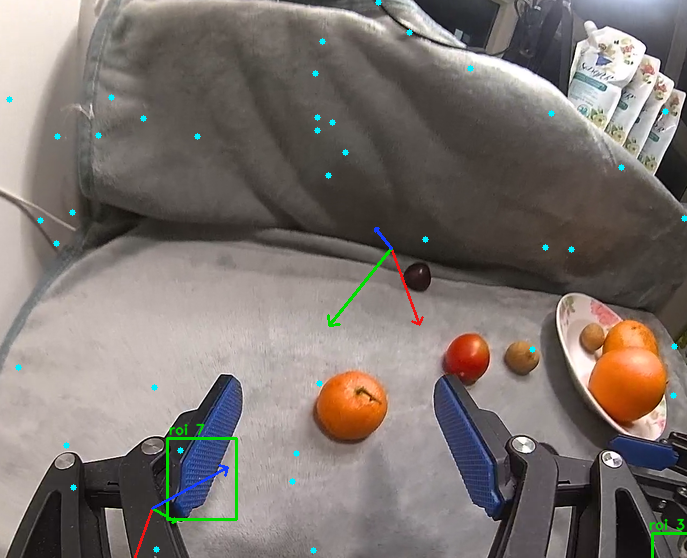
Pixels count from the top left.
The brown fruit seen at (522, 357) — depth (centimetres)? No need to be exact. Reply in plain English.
Estimated at 22 cm.
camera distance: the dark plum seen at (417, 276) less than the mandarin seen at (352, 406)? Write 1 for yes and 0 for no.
0
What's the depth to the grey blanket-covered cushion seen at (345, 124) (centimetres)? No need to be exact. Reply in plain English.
It's roughly 21 cm from the lens.
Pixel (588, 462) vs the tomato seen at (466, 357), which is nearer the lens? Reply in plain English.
Pixel (588, 462) is nearer the lens.
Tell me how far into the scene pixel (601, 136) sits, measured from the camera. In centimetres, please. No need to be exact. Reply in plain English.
That's 22 cm.
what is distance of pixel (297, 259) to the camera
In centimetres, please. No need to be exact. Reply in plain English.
I'd say 27 cm.
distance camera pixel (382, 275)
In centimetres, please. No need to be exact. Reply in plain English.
About 28 cm.
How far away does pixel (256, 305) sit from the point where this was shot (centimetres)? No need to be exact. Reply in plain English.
22 cm, roughly.
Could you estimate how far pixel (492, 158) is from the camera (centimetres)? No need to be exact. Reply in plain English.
It's about 22 cm away.
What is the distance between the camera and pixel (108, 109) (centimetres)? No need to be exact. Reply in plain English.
About 16 cm from the camera.
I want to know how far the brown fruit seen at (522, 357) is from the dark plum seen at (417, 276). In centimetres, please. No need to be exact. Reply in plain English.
Around 11 cm, point to point.
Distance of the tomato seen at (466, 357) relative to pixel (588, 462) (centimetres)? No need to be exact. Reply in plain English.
Roughly 14 cm in a straight line.
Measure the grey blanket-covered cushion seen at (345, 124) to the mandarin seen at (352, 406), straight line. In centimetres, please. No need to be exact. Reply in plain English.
Estimated: 18 cm.
